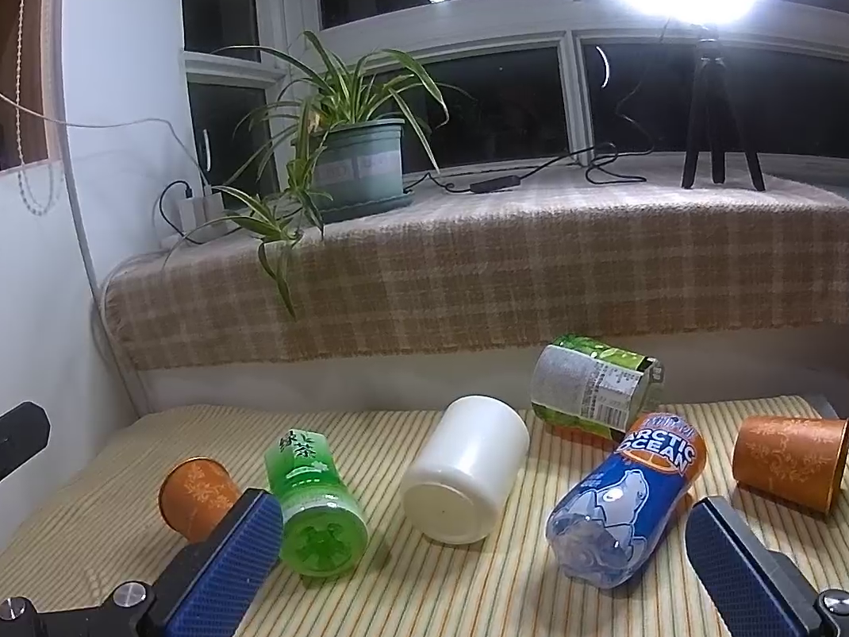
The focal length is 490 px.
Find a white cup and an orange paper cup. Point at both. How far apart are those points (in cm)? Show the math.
White cup: pixel (456, 488), depth ≈ 30.6 cm
Orange paper cup: pixel (791, 459), depth ≈ 28.7 cm
Difference across the image ≈ 23.4 cm
Depth difference = 30.6 - 28.7 = 1.9 cm
Distance = √(difference across the image² + depth difference²) = √(23.4² + 1.9²) = 23.5 cm
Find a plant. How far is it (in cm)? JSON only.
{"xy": [346, 94], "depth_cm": 55.7}
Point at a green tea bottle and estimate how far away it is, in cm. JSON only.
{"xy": [324, 524], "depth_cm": 29.6}
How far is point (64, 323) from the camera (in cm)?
50.1
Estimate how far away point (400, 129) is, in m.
0.599
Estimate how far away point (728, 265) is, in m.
0.427
